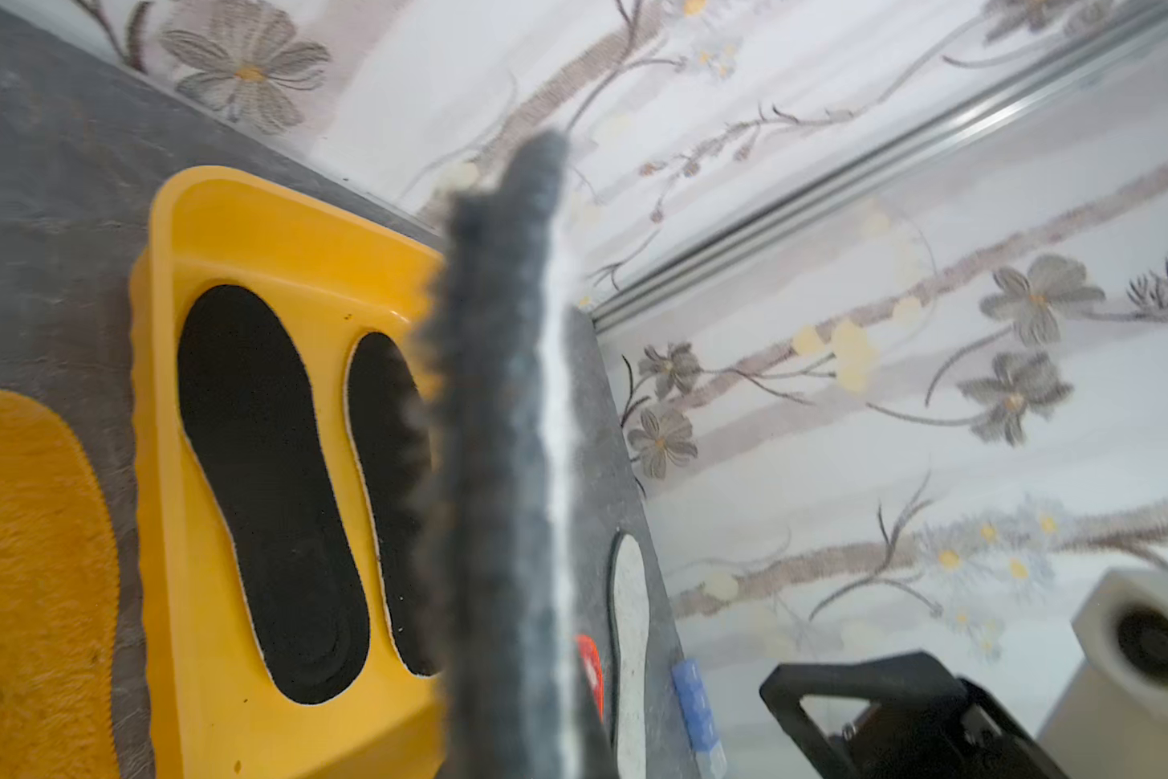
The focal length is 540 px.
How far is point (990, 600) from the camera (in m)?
0.63
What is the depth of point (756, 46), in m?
0.52
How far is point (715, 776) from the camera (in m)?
0.62
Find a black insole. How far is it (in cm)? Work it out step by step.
Location: (246, 393)
Endpoints: (208, 290), (342, 690)
Apparent span = √((342 − 208)² + (690 − 290)²) = 422 px
Real span ≈ 22.6 cm
Distance from the camera = focal length × real span / apparent span = 540 × 22.6 / 422 = 28.9 cm
